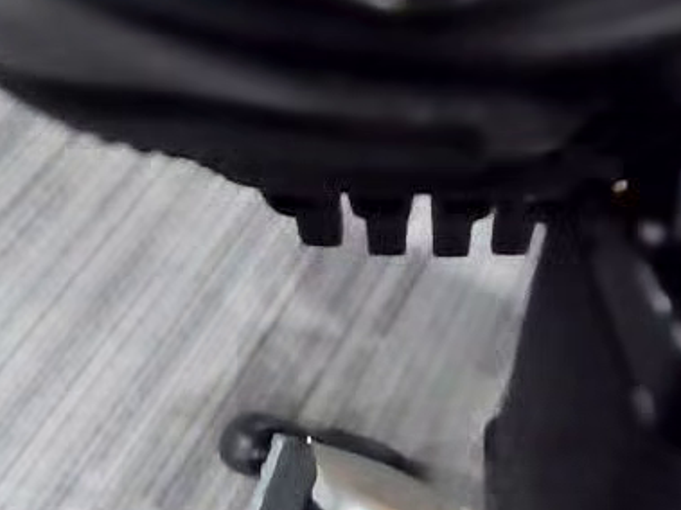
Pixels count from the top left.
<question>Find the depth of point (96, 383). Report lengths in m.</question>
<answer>0.578 metres</answer>
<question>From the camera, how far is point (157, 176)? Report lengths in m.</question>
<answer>0.626 metres</answer>
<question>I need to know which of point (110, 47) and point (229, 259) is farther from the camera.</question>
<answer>Point (229, 259)</answer>
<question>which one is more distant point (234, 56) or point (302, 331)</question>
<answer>Point (302, 331)</answer>
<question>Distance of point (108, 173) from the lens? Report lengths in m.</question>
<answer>0.626 metres</answer>
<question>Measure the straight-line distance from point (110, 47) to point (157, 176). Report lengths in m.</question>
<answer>0.604 metres</answer>
